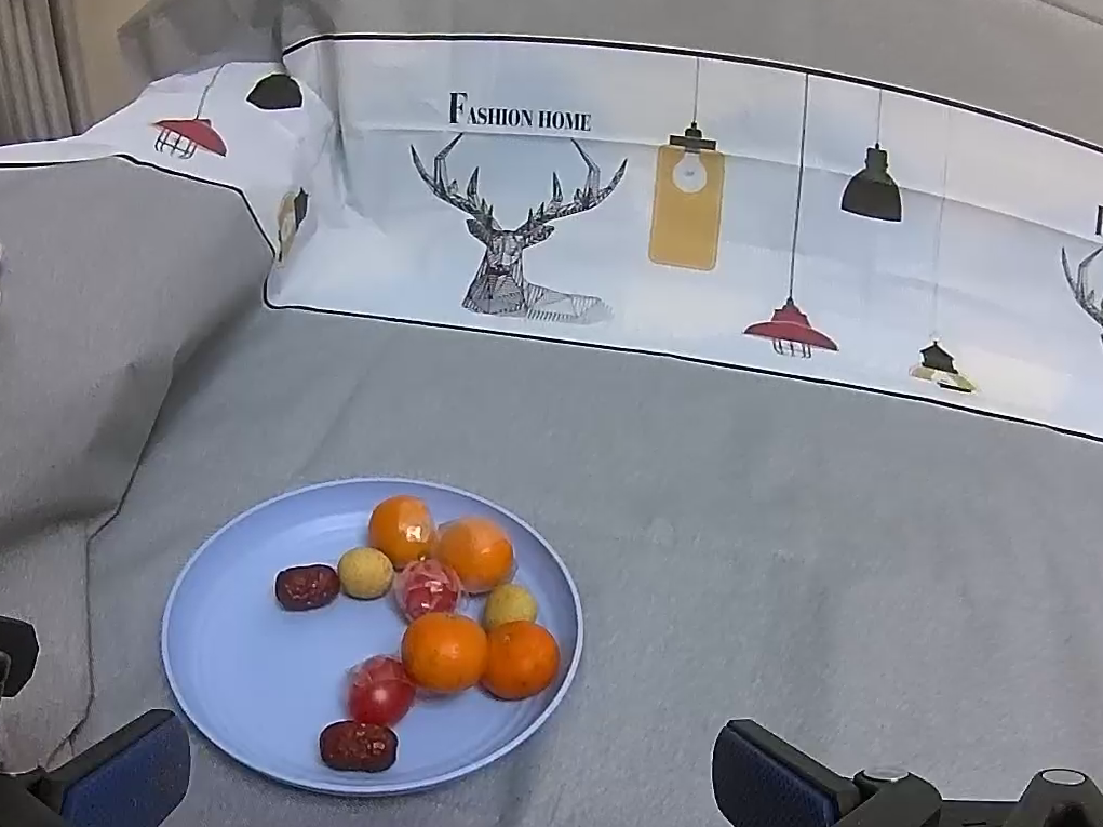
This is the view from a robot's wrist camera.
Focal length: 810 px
Question: Which would leave less of the scene visible when the robot holds it up to its camera, the light blue plate near [257, 674] or the orange near [444, 649]? Answer in JSON.
Answer: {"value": "the light blue plate"}

Question: Suppose a half-photo thumbnail must include the part of the light blue plate near [257, 674]. Which half, left or right, should it show? Answer in JSON.
Answer: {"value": "left"}

Question: Which thirds line would the light blue plate near [257, 674] have to cross the centre of the frame to reach: right or left? Answer in JSON.
Answer: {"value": "right"}

Question: Suppose the dark date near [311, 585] gets nudged to the right in the picture; would it end up more centred? Answer in JSON.
Answer: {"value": "yes"}

